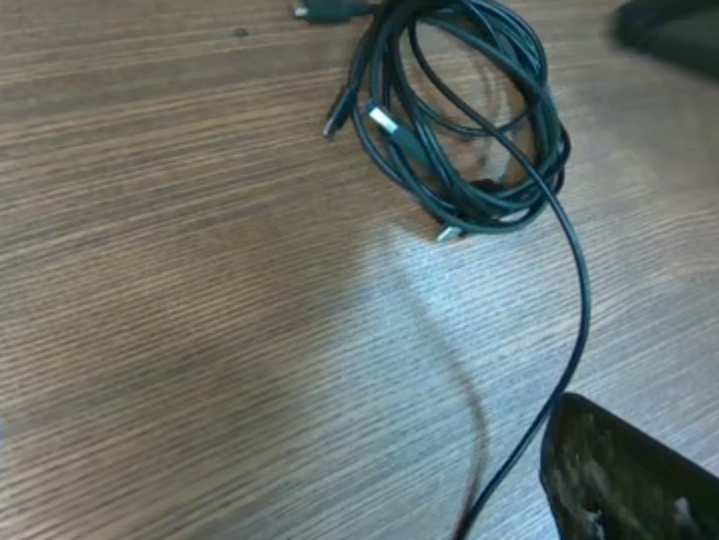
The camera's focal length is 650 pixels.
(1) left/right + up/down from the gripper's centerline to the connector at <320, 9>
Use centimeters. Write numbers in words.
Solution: Two centimetres right, two centimetres up.
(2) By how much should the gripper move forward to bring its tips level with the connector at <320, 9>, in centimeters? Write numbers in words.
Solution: Twenty-three centimetres.
